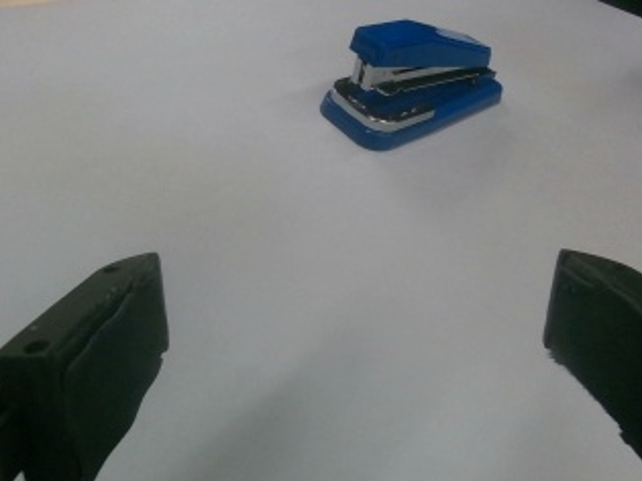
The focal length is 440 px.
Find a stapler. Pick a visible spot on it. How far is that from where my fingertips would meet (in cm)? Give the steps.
Where the fingertips would meet: at (349, 274), depth ≈ 11.4 cm
Stapler: at (420, 82), depth ≈ 26.5 cm
Forward = object depth - fingertip depth = 26.5 - 11.4 = 15.1 cm
Right of the fingertips ≈ 5.6 cm
Down from the fingertips ≈ -10.5 cm
Distance = √(forward² + right² + down²) = √(15.1² + 5.6² + (-10.5)²) = 19.2 cm
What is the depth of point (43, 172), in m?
0.208
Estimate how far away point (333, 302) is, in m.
0.181
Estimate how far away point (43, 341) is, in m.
0.062
